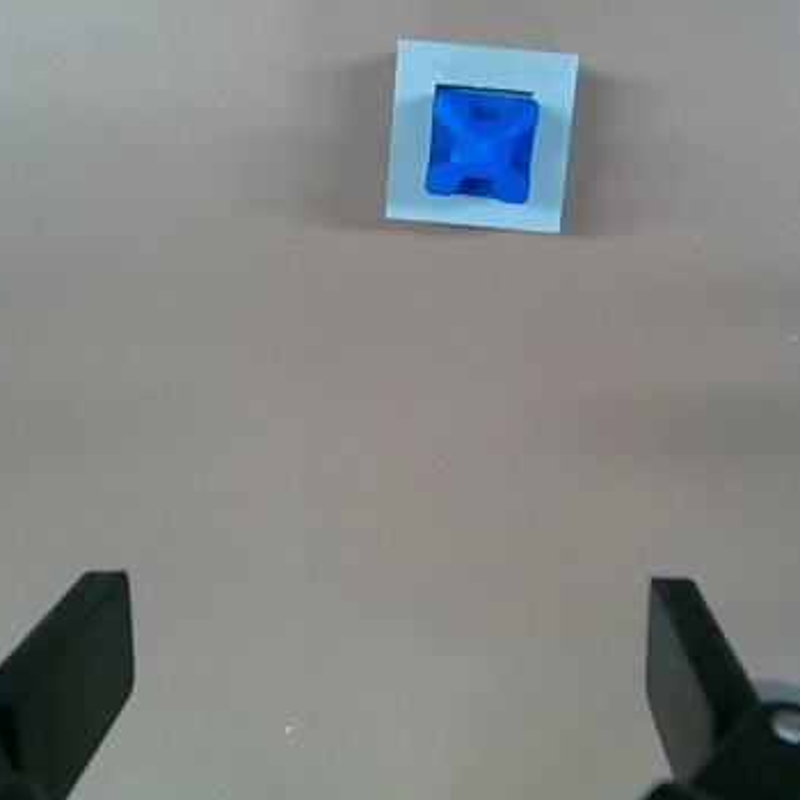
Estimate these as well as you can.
In the wrist camera image, what side-to-side and up-down translation aligns the tool tip with the bright-blue plastic block near (x=483, y=113) (inches)?
=> right 0.8 inches, then up 3.8 inches
Is the bright-blue plastic block near (x=483, y=113) beyond where the jaws end up after a 6 inches advance along their pointing direction? Write 1 for yes and 0 for no.
=> 1
